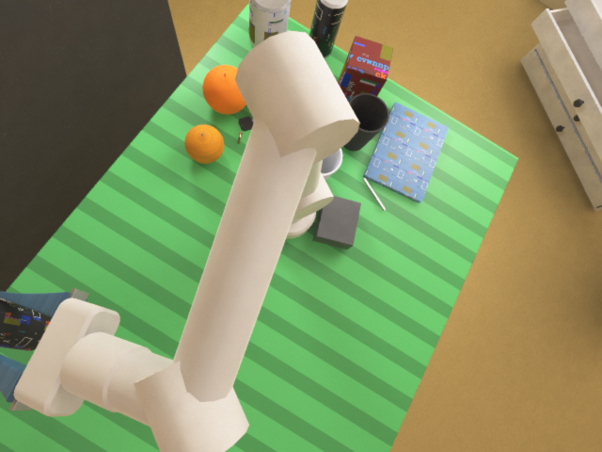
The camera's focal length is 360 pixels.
far object the cup at (368, 118) vs point (23, 336) - the cup at (368, 118)
point (481, 216) observed depth - 27.9 inches
point (40, 131) depth beyond the box at (338, 223) - 7.3 inches
